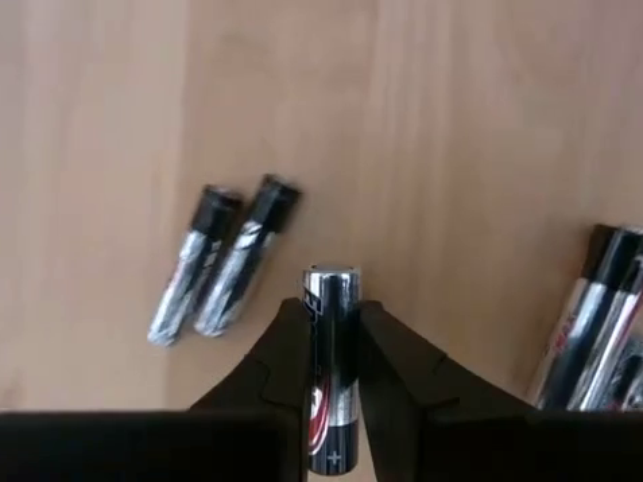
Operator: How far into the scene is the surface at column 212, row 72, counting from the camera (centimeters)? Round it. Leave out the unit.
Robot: 11
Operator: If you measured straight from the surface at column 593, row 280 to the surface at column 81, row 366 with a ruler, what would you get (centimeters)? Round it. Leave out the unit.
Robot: 14
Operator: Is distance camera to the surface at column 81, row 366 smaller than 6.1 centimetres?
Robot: No
